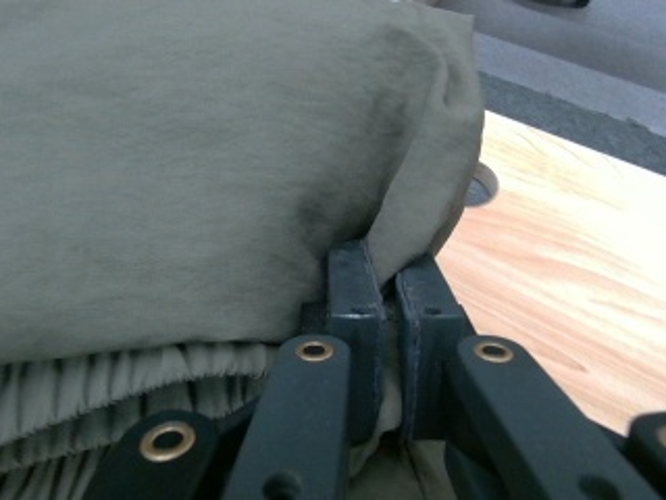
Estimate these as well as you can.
### please estimate depth for point [538, 92]
approx. 132.5 centimeters

### please estimate depth for point [117, 267]
approx. 8.4 centimeters

### please estimate depth for point [254, 178]
approx. 9.0 centimeters

### please estimate depth for the fabric located at [157, 167]
approx. 9.1 centimeters

